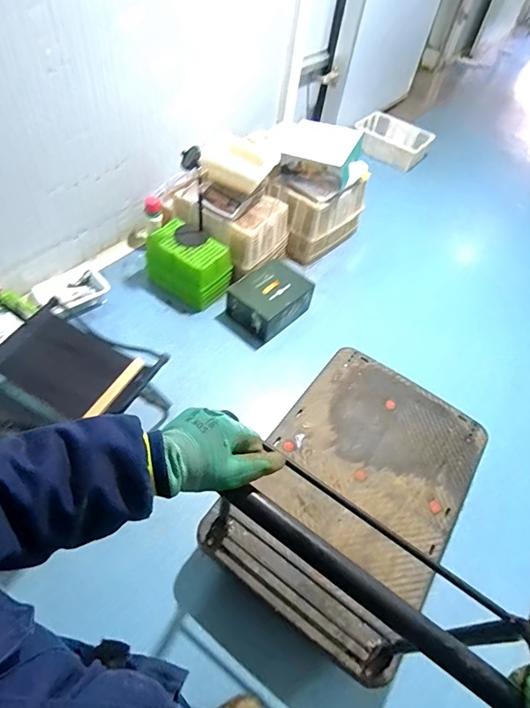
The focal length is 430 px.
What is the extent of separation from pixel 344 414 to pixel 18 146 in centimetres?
134.4

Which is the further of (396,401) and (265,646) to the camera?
(396,401)

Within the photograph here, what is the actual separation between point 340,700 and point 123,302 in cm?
148.0

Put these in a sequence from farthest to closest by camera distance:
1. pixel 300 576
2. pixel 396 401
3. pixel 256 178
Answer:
pixel 256 178
pixel 396 401
pixel 300 576

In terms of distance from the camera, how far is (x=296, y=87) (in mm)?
2202

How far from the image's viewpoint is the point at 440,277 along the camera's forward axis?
2.248 m

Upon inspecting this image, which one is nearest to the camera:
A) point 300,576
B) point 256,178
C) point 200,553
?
point 300,576

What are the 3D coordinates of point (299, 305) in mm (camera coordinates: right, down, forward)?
(139, -196, 1736)

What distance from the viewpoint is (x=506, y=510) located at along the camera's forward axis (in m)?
1.383

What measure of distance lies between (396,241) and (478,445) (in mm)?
1305

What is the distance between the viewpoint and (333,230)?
1982 millimetres

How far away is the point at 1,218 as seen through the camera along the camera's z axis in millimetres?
1516

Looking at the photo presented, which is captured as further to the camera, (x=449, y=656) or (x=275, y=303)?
(x=275, y=303)

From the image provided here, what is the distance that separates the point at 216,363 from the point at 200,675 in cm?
94.8

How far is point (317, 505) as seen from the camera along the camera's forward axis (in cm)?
118.9

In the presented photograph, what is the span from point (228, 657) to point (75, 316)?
1283mm

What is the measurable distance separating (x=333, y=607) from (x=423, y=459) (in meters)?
0.506

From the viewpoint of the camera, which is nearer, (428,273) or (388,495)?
(388,495)

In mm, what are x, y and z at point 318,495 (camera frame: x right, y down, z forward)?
(151, 397, 1199)

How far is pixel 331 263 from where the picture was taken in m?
2.060

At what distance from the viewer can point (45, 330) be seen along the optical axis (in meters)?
1.287

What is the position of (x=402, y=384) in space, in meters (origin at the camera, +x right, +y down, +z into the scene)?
(0.463, 0.104, 1.431)

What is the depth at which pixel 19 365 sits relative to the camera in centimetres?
125.6
